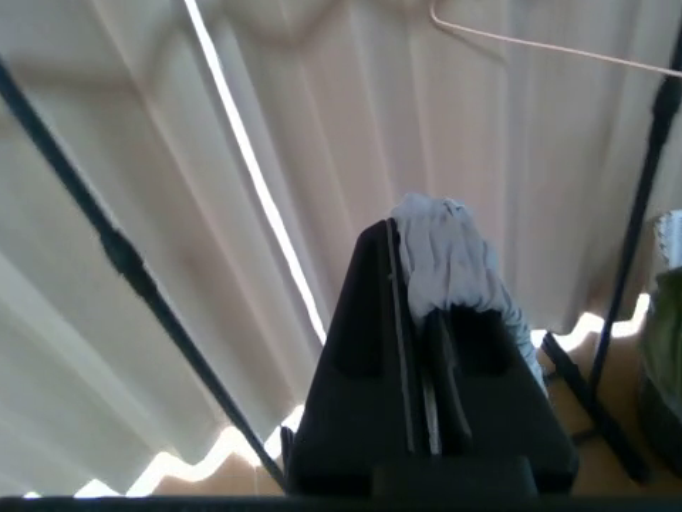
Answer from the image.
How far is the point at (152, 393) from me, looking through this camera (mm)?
about 997 mm
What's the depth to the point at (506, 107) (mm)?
about 720 mm
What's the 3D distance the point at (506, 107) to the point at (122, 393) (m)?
about 0.909 m
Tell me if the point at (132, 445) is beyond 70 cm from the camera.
yes
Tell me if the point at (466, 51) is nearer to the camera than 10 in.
no
